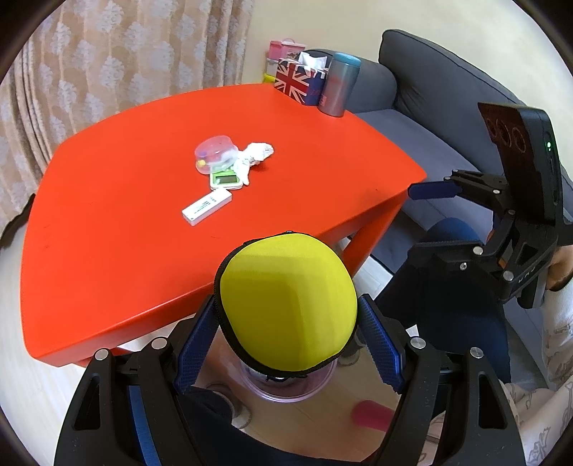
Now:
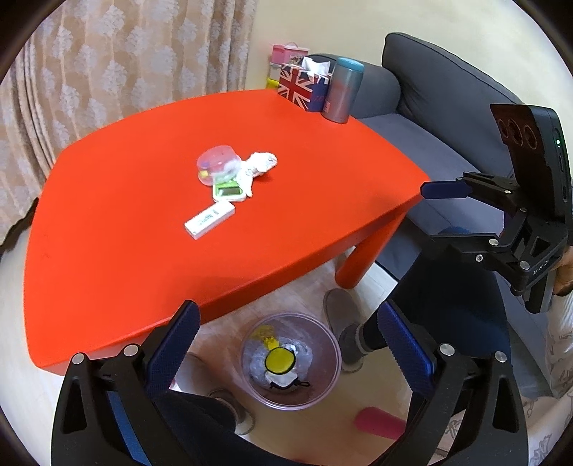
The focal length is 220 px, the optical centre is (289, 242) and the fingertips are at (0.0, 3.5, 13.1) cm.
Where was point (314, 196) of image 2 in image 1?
[310, 186]
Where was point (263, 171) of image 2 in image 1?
[260, 160]
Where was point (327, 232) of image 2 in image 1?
[323, 220]
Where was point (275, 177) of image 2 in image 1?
[271, 167]
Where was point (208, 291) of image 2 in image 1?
[204, 278]
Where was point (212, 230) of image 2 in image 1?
[209, 217]
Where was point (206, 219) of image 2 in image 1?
[204, 206]
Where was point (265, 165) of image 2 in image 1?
[261, 154]
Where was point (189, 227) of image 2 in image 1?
[187, 213]
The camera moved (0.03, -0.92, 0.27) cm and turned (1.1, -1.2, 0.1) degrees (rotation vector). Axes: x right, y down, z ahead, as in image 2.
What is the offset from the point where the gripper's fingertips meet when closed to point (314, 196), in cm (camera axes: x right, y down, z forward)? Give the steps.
Same point in image 1: (310, 186)
Lens distortion: small
With the camera's turn undone = (310, 186) rotated by (-1.1, 1.2, -0.1) degrees = (314, 190)
Disparity in y = 190 - 196 = -6 px, too small to triangulate
Depth: about 28.0 cm
Right of the camera: about 3.4 cm
Down from the camera: about -6.0 cm
Offset = (right, down, depth) - fingertips = (3.4, -6.0, 28.0) - (0.0, 3.5, 13.1) = (3.4, -9.5, 14.9) cm
Between the fingers? no
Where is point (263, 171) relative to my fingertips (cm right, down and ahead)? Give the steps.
Same point in image 1: (260, 160)
Lens distortion: small
With the camera's turn undone = (260, 160) rotated by (-1.1, 1.2, -0.1) degrees = (265, 165)
Disparity in y = 165 - 171 = -6 px, too small to triangulate
Depth: about 25.7 cm
Right of the camera: about -3.1 cm
Down from the camera: about -8.7 cm
Offset = (right, down, depth) - fingertips = (-3.1, -8.7, 25.7) - (0.0, 3.5, 13.1) = (-3.1, -12.2, 12.6) cm
Between the fingers? no
